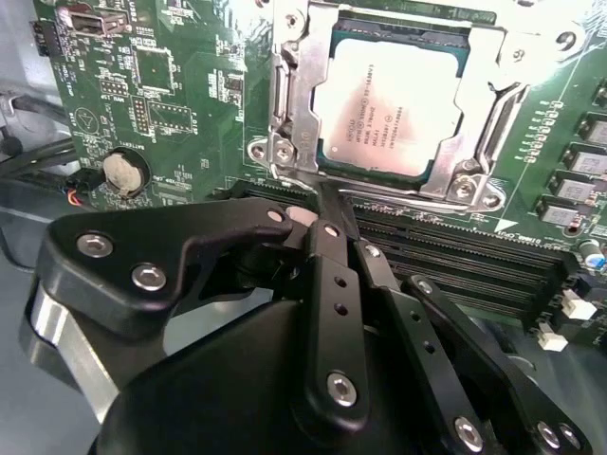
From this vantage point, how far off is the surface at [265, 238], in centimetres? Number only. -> 10.8
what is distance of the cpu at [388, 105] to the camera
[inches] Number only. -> 5.0
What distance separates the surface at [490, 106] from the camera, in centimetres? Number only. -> 12.1
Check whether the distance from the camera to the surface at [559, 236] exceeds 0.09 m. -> Yes.
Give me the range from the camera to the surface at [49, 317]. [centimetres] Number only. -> 7.0
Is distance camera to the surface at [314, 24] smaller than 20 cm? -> Yes.
